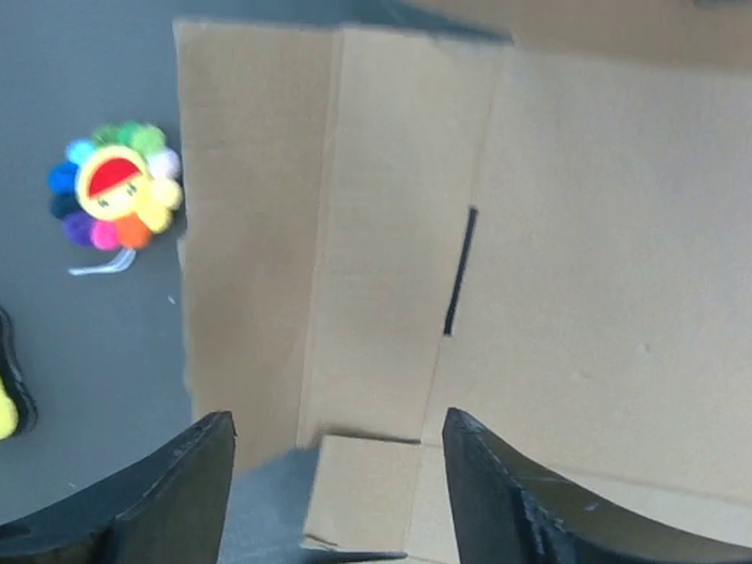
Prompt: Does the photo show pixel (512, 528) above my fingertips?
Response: no

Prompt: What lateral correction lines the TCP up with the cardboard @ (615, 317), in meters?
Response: 0.140 m to the right

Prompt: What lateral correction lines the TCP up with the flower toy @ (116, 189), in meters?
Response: 0.112 m to the left

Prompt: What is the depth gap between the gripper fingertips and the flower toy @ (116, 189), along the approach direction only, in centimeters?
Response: approx. 16.4 cm

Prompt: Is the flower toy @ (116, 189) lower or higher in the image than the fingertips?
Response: higher

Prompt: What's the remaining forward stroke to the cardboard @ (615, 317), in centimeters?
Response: approx. 11.7 cm

